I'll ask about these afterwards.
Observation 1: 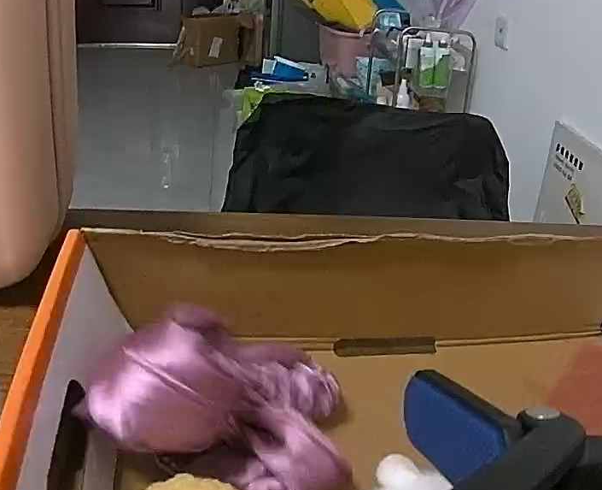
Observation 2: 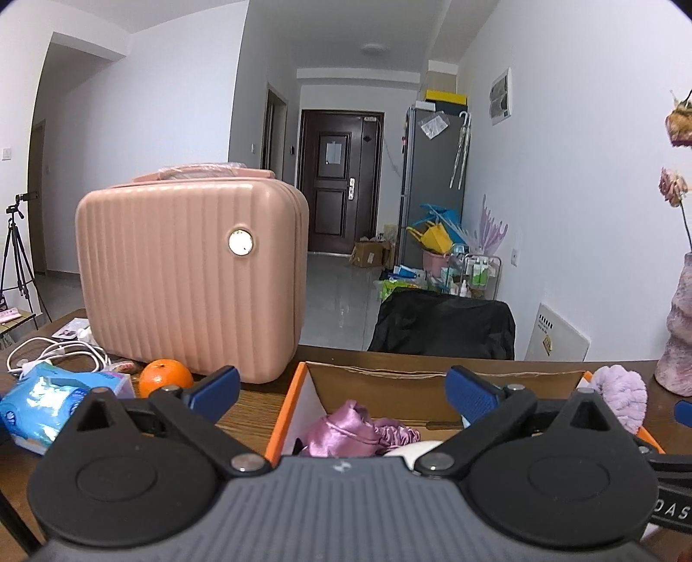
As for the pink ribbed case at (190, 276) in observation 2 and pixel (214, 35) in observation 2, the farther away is pixel (214, 35) in observation 2.
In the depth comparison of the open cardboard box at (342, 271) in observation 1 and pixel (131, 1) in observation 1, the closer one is the open cardboard box at (342, 271) in observation 1.
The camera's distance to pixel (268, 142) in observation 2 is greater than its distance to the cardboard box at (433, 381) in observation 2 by 10 feet.
